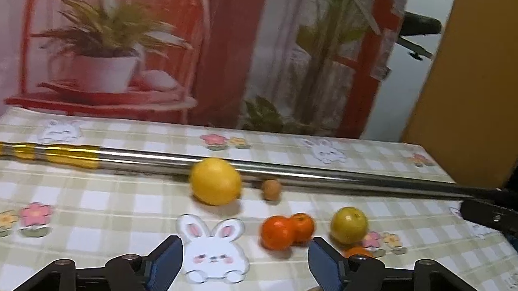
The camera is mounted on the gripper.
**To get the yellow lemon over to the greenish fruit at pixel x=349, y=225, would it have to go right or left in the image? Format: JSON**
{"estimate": "right"}

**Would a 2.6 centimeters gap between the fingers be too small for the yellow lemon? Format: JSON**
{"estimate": true}

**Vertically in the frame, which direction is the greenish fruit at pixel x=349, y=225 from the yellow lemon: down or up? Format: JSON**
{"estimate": "down"}

